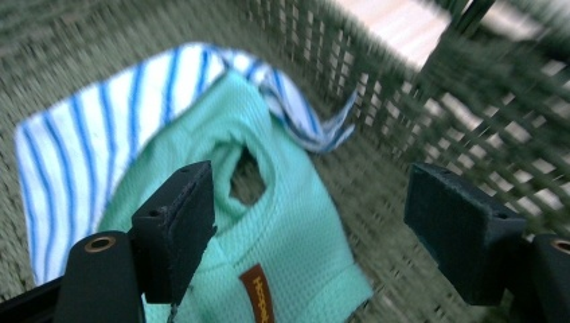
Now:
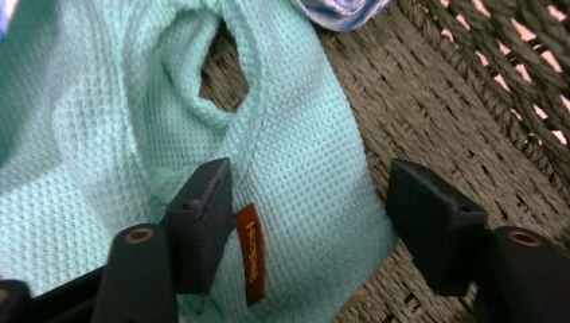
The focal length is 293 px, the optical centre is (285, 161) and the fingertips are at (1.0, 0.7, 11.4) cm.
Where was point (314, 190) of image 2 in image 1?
[307, 255]
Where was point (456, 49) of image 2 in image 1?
[404, 159]
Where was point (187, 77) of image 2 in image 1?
[221, 183]
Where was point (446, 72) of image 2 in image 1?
[400, 174]
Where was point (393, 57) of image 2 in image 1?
[362, 166]
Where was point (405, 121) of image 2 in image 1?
[374, 211]
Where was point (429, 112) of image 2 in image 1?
[391, 204]
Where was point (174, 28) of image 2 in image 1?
[214, 153]
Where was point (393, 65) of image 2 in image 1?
[362, 171]
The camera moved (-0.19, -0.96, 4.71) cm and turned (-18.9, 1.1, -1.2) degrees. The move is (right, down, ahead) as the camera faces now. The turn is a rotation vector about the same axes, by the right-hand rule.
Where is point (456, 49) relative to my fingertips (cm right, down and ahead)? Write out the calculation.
In image 1: (404, 159)
Lens distortion: small
Corrected for the turn = (404, 159) rotated by (18.9, -1.1, 1.2) degrees = (405, 62)
Shift in x = 405 - 456 = -51 px
Pixels from centre = 405 - 285 = 120 px
Depth = (focal length * move right - pixels from centre * move ahead) / shift = (293 * (-0.19) - 120 * 4.71) / (-51) = (-55.67 - 565.2) / (-51) = -620.87 / (-51) = 12.2 cm
Right of the camera = (x - centre x) * depth / focal length = (456 - 285) * 12.2 / 293 = 7.1 cm
Down from the camera = (y - centre y) * depth / focal length = (49 - 161) * 12.2 / 293 = -4.7 cm
From the fingertips = (right, down, depth) - fingertips = (7.1, -4.7, 12.2) - (1.0, 0.7, 11.4) = (6.1, -5.4, 0.8) cm
Would the fingertips close on that exact spot? no
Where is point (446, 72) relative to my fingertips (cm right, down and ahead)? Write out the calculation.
In image 1: (400, 174)
Lens distortion: small
Corrected for the turn = (400, 174) rotated by (18.9, -1.1, 1.2) degrees = (399, 78)
Shift in x = 399 - 446 = -47 px
Pixels from centre = 399 - 285 = 114 px
Depth = (focal length * move right - pixels from centre * move ahead) / shift = (293 * (-0.19) - 114 * 4.71) / (-47) = (-55.67 - 536.94) / (-47) = -592.61 / (-47) = 12.6 cm
Right of the camera = (x - centre x) * depth / focal length = (446 - 285) * 12.6 / 293 = 6.9 cm
Down from the camera = (y - centre y) * depth / focal length = (72 - 161) * 12.6 / 293 = -3.8 cm
From the fingertips = (right, down, depth) - fingertips = (6.9, -3.8, 12.6) - (1.0, 0.7, 11.4) = (5.9, -4.5, 1.2) cm
Would the fingertips close on that exact spot? no
